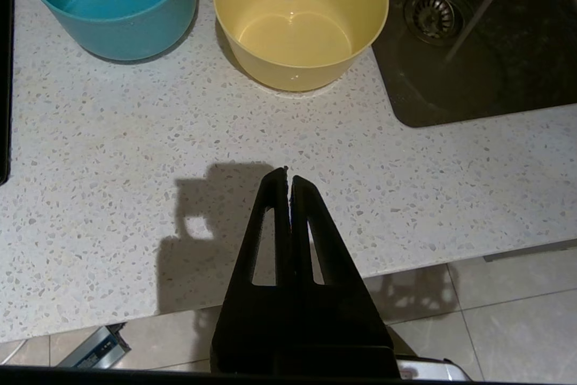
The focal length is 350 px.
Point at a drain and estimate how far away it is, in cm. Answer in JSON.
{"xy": [434, 19], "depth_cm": 30.5}
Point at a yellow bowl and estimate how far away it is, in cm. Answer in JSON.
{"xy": [299, 39], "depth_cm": 29.6}
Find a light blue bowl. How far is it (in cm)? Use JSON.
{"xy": [125, 30], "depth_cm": 24.1}
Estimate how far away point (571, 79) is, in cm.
29.0
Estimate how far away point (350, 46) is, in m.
0.290
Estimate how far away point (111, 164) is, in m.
0.260
